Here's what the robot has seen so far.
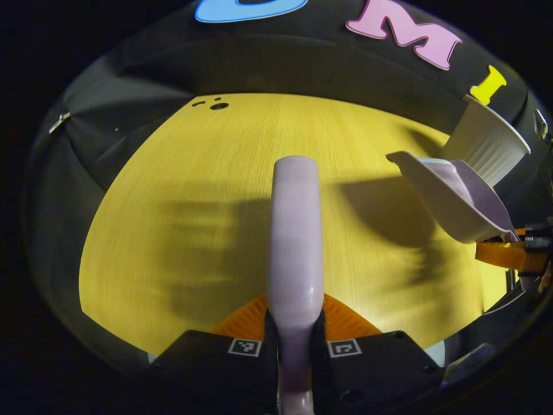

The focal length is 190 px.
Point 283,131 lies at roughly 0.357 m from the camera.
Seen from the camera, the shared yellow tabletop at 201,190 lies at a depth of 0.262 m.
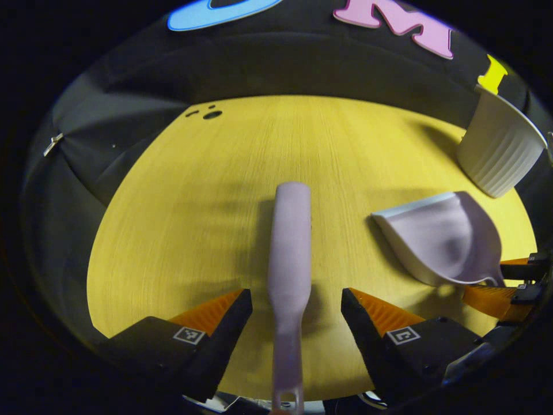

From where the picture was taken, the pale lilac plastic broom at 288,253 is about 0.144 m away.
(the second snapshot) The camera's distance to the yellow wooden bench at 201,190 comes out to 0.263 m.
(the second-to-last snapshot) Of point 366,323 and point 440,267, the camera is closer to point 366,323.
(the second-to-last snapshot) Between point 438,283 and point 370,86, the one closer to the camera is point 438,283.
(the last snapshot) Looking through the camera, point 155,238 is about 0.221 m away.
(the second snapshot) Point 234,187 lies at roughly 0.259 m from the camera.
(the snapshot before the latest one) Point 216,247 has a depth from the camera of 0.210 m.
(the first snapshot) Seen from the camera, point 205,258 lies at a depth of 0.201 m.
